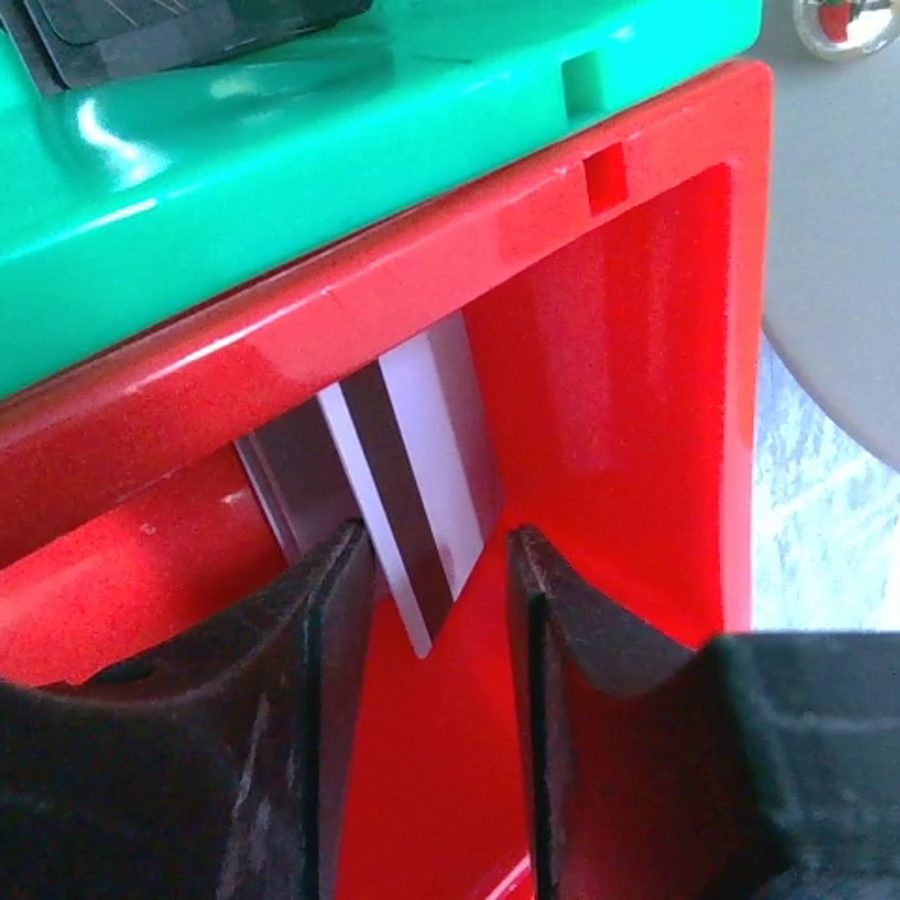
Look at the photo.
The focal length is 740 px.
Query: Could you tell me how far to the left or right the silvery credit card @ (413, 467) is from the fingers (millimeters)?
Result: It comes to 9 mm left.
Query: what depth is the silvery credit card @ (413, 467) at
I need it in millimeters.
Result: I'd estimate 162 mm.
